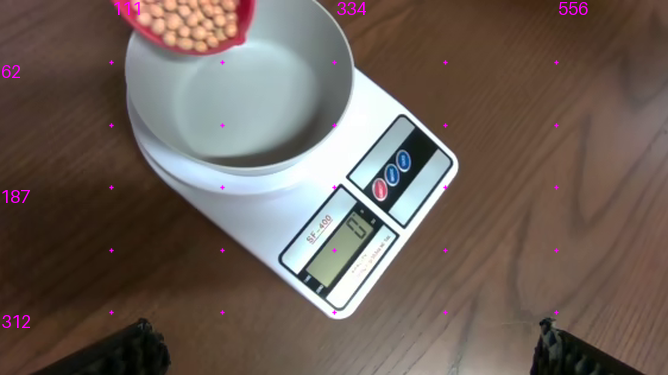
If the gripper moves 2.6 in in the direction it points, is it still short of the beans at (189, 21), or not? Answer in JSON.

{"value": true}

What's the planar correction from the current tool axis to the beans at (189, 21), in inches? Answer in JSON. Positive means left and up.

{"left_in": 3.3, "up_in": 2.9}

